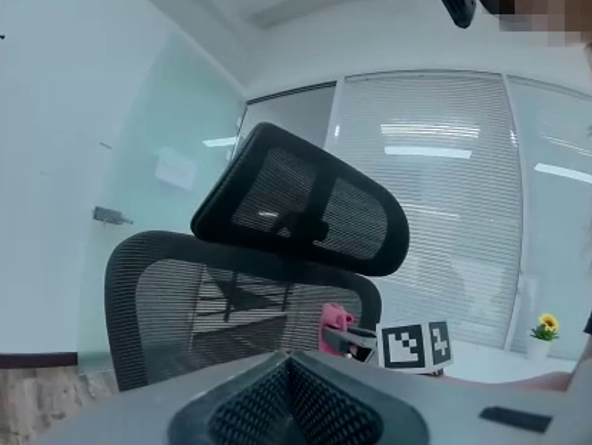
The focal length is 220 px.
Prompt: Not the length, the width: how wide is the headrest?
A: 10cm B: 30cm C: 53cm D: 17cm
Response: D

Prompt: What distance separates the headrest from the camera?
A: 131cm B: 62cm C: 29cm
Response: C

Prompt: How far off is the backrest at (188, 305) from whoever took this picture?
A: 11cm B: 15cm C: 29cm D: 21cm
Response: C

